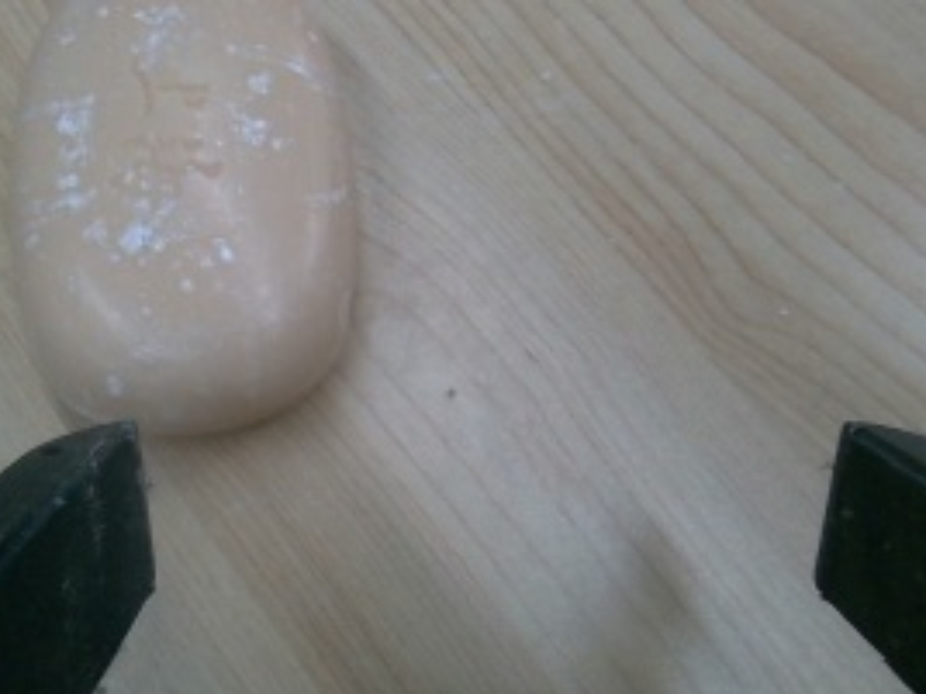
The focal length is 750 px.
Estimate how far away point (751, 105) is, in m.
0.156
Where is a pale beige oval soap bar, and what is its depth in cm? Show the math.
Position in the image: (184, 184)
Opposite edges: (15, 217), (354, 217)
Size in the image = 354 - 15 = 339 px
Real size ≈ 5.4 cm
Distance = focal length * real size / size in the image = 750 * 5.4 / 339 = 11.9 cm
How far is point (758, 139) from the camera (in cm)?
15.3
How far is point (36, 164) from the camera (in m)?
0.120
